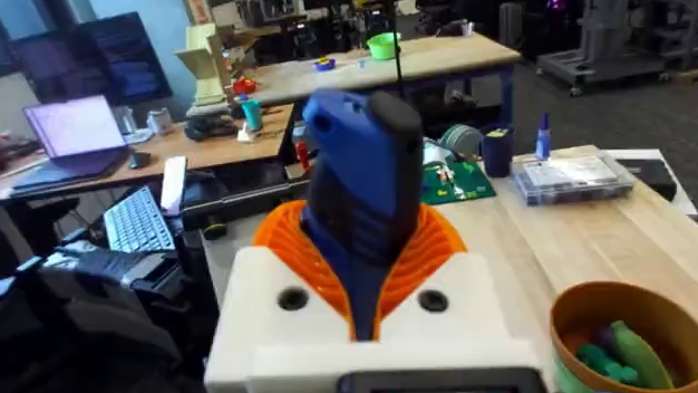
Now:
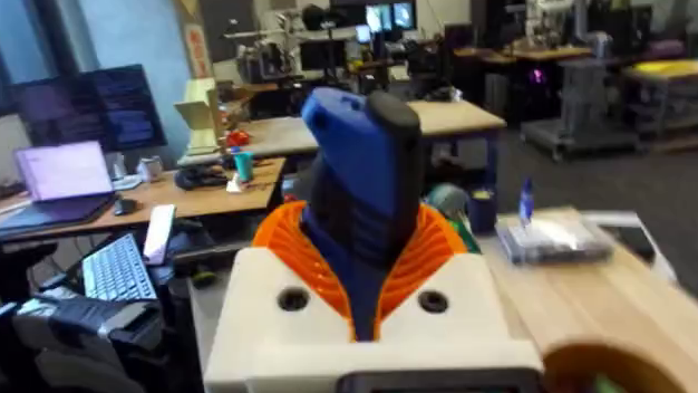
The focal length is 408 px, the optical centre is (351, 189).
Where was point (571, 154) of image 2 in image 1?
[591, 86]
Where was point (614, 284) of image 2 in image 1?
[632, 220]
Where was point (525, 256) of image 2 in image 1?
[542, 197]
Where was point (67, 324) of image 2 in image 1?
[91, 275]
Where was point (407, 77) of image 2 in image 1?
[416, 11]
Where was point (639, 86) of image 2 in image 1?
[666, 7]
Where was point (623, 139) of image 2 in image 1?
[647, 67]
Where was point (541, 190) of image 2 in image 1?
[558, 125]
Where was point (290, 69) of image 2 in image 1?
[292, 9]
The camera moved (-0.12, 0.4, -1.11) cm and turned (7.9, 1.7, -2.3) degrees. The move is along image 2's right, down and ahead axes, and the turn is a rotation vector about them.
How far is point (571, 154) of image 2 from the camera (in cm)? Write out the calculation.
In image 1: (591, 86)
Lens distortion: small
Corrected for the turn = (591, 86) rotated by (-7.9, -1.7, 2.3) degrees = (572, 154)
Shift in x = 572 - 571 = 1 px, too small to triangulate
Estimated depth ≈ 359.9 cm
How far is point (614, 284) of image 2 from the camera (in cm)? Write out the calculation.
In image 1: (632, 220)
Lens distortion: small
Corrected for the turn = (632, 220) rotated by (-7.9, -1.7, 2.3) degrees = (618, 287)
Shift in x = 618 - 614 = 4 px, too small to triangulate
Estimated depth ≈ 69.9 cm
